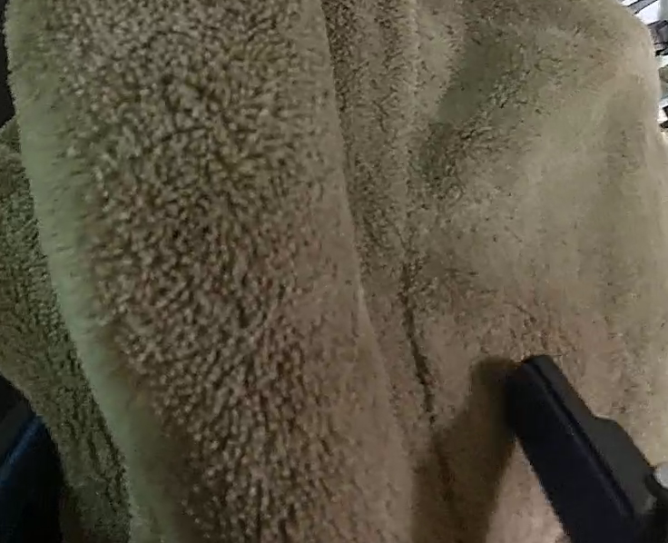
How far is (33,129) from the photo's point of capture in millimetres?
66

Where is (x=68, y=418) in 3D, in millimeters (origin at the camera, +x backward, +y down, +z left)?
(-81, 25, 42)

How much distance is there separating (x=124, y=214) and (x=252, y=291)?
0.063ft

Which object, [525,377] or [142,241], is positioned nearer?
[142,241]

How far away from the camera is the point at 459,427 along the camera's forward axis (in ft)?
0.338

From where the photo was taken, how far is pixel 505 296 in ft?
0.393

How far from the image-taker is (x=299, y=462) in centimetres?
7.2

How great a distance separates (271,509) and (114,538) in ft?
0.109

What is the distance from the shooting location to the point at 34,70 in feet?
0.209

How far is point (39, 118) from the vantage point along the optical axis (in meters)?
0.065

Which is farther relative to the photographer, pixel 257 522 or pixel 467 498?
pixel 467 498

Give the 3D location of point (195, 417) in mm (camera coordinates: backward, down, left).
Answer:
(-69, 19, 18)

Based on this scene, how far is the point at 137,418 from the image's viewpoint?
2.74 inches

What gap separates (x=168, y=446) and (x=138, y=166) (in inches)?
1.46

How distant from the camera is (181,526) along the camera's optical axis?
0.070 metres

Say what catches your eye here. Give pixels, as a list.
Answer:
- thick tan fleece garment (313, 132)
